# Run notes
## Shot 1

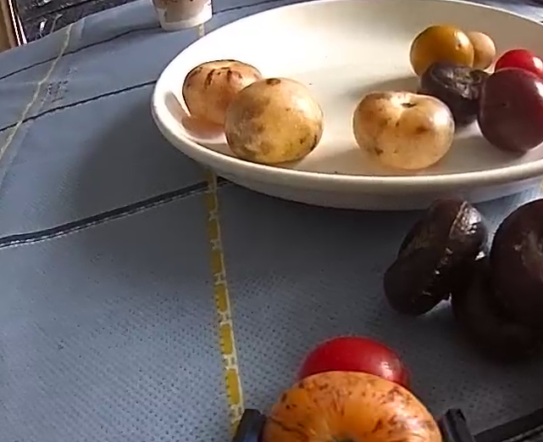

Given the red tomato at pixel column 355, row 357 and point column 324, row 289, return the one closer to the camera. The red tomato at pixel column 355, row 357.
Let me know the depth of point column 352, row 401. 4 in.
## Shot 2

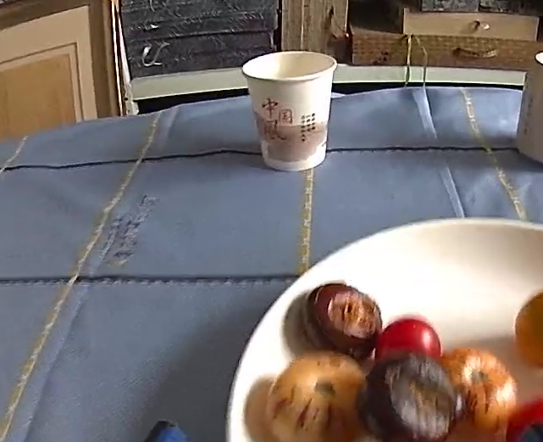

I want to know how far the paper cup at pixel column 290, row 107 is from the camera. 15 in.
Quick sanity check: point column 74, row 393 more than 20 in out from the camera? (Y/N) N.
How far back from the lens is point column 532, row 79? 15 in.
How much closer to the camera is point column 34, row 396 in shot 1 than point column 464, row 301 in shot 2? 4 in.
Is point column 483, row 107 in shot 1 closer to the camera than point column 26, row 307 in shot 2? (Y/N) Y.
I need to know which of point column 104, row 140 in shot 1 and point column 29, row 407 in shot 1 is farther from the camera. Point column 104, row 140 in shot 1.
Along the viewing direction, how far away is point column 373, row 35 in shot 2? 47 in.
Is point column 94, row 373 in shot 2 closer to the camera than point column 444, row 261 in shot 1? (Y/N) N.
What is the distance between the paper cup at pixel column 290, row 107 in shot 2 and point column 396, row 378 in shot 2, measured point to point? 10 in.
